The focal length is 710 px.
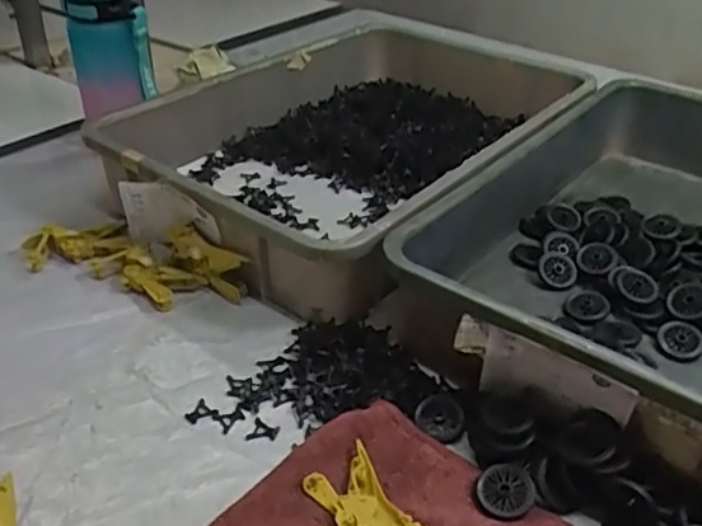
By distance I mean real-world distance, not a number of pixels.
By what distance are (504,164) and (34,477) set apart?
484 millimetres

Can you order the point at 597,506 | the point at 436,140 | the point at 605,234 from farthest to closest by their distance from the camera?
the point at 436,140, the point at 605,234, the point at 597,506

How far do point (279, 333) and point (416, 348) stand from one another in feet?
0.393

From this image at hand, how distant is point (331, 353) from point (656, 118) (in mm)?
556

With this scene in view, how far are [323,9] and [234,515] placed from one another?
1259 millimetres

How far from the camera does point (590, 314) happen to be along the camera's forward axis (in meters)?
0.627

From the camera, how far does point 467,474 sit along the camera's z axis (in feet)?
1.594

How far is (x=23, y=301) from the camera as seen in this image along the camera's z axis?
667 mm

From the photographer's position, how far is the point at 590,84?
853 millimetres

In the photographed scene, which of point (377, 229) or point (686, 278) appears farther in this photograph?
point (686, 278)

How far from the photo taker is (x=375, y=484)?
471 mm

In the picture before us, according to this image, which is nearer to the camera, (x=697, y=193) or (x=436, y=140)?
(x=697, y=193)

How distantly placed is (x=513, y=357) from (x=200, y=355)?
26.1 centimetres

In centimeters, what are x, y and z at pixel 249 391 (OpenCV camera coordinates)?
(-8.0, 10.2, 55.7)

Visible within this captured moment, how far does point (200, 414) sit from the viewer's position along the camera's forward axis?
0.538 meters

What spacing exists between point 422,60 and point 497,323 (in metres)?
0.655

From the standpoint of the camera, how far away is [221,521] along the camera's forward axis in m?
0.456

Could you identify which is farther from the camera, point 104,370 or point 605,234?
point 605,234

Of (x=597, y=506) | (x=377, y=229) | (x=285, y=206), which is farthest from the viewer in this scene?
(x=285, y=206)

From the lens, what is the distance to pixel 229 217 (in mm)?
634

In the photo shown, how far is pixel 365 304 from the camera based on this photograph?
0.642 meters

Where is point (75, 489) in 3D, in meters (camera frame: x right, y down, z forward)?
(-0.188, 0.155, 0.483)

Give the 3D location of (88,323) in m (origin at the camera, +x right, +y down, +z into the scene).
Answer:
(-0.238, 0.055, 0.639)
